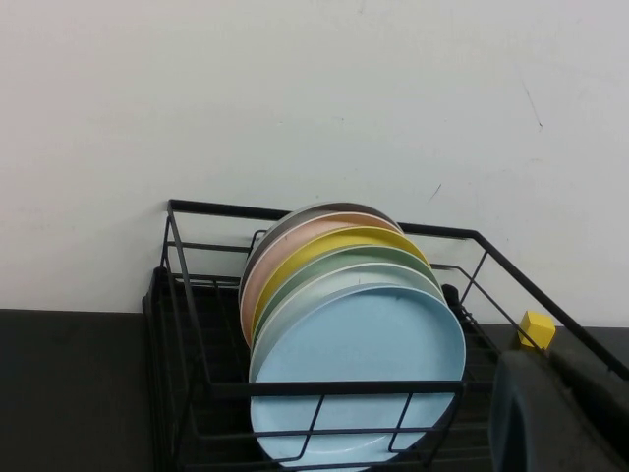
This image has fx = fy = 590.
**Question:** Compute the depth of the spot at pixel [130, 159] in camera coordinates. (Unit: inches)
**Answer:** 25.6 inches

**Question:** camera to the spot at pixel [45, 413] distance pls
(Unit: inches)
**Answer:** 21.3 inches

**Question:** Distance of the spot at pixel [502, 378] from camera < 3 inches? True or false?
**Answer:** False

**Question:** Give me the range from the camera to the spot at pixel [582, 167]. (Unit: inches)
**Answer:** 31.6 inches

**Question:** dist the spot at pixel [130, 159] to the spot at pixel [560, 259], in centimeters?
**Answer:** 62.0 centimeters

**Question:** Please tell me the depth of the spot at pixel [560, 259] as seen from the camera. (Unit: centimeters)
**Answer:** 88.0 centimeters

